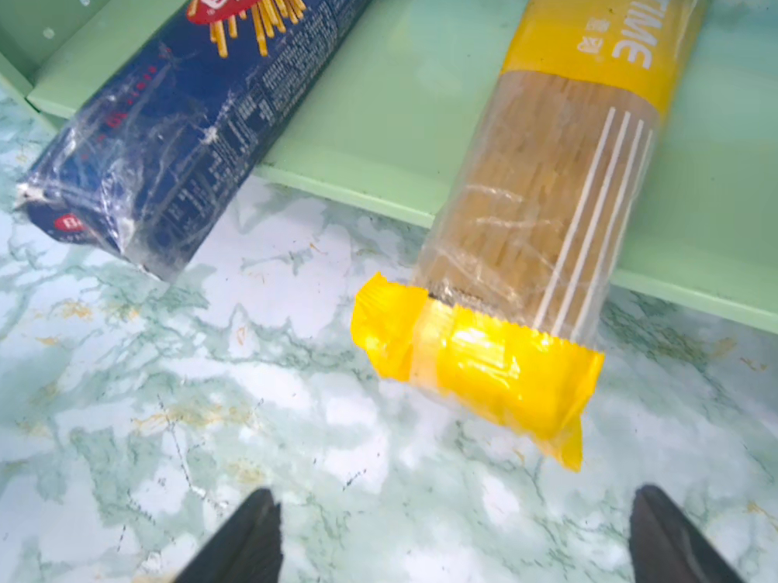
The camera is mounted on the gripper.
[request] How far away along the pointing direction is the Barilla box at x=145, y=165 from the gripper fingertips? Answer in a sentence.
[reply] The forward distance from the fingertips along the gripper's pointing direction to the Barilla box at x=145, y=165 is 12.3 centimeters.
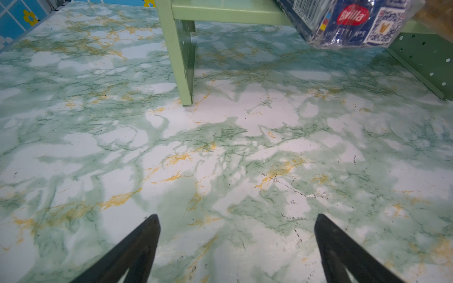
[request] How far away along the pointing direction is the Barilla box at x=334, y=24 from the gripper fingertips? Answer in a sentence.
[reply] The forward distance from the fingertips along the gripper's pointing direction to the Barilla box at x=334, y=24 is 5.8 centimeters.
